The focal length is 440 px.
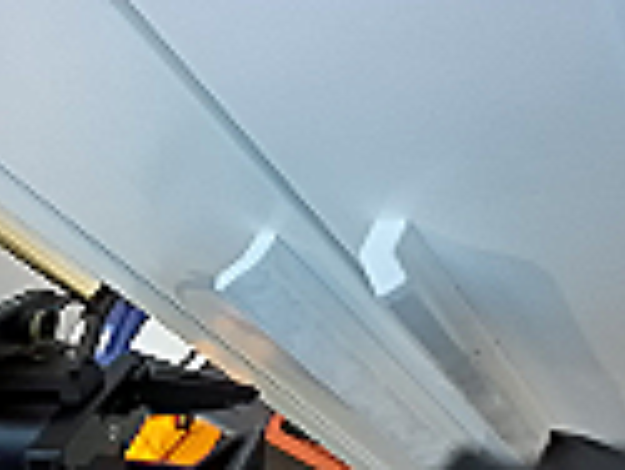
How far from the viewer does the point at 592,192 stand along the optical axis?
0.303 ft

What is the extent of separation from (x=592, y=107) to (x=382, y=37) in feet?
0.139

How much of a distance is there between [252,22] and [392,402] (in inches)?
7.59

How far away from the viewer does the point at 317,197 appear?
0.483ft

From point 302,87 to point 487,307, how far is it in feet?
0.315

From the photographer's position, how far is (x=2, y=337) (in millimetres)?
252

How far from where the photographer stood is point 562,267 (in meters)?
0.115

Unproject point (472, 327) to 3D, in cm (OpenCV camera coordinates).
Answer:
(5.7, 3.3, 15.2)

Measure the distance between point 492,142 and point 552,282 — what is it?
0.170 feet

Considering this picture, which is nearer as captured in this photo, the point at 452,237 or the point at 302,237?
the point at 452,237

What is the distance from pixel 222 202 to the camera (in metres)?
0.188

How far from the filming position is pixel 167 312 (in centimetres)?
43.8

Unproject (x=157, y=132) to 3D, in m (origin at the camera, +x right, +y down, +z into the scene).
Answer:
(-0.059, -0.039, 0.170)

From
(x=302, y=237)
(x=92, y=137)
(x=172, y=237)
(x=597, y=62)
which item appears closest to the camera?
(x=597, y=62)

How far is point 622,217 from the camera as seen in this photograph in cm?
9.3

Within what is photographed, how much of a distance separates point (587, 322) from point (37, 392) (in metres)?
0.264

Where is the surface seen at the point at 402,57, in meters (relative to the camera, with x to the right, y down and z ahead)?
(0.019, -0.037, 0.090)

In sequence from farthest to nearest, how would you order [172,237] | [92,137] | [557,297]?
1. [172,237]
2. [92,137]
3. [557,297]

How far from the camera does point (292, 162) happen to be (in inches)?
5.48

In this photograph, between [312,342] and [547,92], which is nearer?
[547,92]

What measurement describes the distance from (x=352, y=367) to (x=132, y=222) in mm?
164

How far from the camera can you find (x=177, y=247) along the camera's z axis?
10.67 inches

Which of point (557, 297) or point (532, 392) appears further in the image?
point (532, 392)
